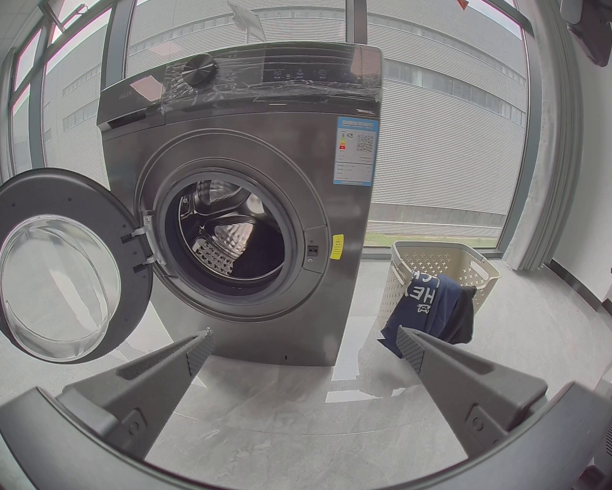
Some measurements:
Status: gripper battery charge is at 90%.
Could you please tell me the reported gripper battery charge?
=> 90%
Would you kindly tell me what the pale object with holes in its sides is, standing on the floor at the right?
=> A laundry basket
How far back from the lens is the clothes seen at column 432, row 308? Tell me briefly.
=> Close to 46.2 cm.
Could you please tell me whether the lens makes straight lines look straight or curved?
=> Curved, like a fisheye view
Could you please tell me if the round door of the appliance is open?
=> Yes, the round door is open.
